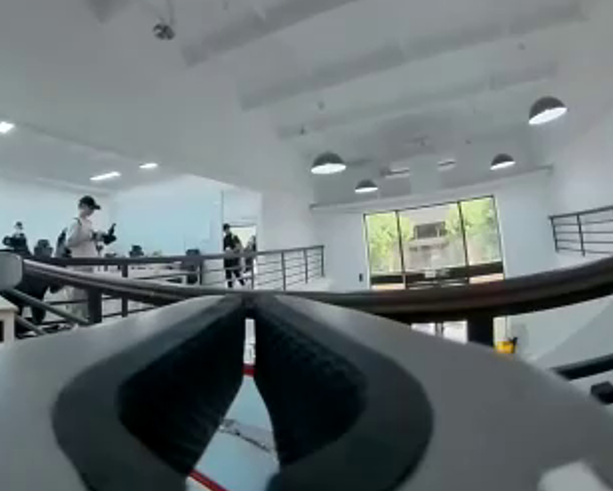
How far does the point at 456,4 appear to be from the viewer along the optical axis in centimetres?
250.5

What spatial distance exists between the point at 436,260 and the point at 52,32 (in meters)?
7.358

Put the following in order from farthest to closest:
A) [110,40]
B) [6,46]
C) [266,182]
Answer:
1. [266,182]
2. [110,40]
3. [6,46]

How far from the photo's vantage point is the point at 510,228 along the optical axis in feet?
18.715

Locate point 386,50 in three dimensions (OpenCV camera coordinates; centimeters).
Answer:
(112.6, -239.2, 332.4)

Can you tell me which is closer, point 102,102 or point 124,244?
point 102,102

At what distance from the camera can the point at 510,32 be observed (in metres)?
2.764

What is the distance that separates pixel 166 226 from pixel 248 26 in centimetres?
415.7

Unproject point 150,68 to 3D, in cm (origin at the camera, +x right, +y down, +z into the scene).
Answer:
(-179.4, -196.8, 276.0)

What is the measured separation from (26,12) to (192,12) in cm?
167.1

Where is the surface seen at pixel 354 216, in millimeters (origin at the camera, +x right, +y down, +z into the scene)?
(1082, -624, 6932)

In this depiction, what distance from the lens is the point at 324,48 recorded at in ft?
10.453

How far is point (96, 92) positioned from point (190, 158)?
4.903 ft

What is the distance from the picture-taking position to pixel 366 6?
252.6 centimetres

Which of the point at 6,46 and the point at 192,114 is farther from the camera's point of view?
the point at 192,114

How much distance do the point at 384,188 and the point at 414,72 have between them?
116.85 inches

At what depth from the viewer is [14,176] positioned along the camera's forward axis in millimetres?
3889

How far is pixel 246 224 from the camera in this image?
5.536m

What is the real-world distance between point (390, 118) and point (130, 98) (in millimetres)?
4068

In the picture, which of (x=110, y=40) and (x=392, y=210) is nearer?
(x=110, y=40)

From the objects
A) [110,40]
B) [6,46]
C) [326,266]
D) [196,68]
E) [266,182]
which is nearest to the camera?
[6,46]

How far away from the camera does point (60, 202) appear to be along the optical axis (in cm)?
475.1

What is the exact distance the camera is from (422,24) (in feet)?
9.322
